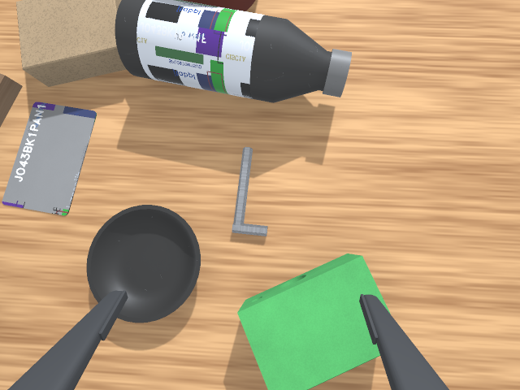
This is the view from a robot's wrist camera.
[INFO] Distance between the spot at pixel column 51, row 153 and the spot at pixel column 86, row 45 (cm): 9 centimetres
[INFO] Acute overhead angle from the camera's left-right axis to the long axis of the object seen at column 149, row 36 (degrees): 13 deg
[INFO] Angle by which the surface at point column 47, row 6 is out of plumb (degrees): 90 deg
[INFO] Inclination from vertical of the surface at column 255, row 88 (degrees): 14 deg
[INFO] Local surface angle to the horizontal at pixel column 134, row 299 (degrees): 37 deg
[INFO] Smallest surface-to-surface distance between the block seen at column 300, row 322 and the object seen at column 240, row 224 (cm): 3 centimetres
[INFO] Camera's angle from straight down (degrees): 10 deg
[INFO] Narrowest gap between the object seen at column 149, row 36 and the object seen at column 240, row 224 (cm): 4 centimetres
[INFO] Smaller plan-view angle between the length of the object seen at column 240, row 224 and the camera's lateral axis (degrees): 83 deg
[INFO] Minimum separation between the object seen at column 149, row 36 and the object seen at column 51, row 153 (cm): 5 centimetres
